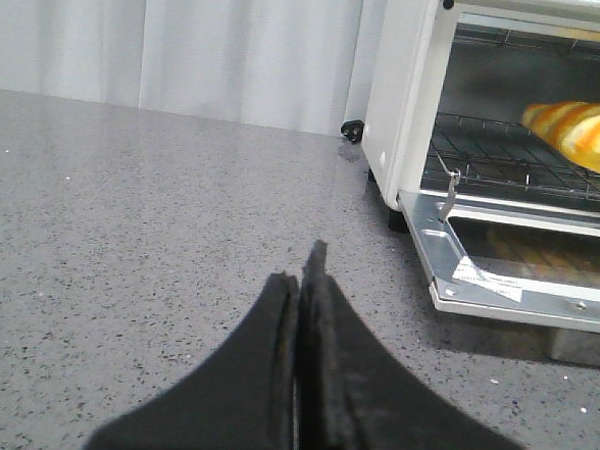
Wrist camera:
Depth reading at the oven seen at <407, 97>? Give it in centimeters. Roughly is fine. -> 38
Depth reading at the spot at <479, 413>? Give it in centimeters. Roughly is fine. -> 25
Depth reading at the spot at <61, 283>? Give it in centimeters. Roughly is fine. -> 30
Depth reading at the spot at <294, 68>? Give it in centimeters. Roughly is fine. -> 74
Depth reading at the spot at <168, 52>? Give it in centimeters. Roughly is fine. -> 74
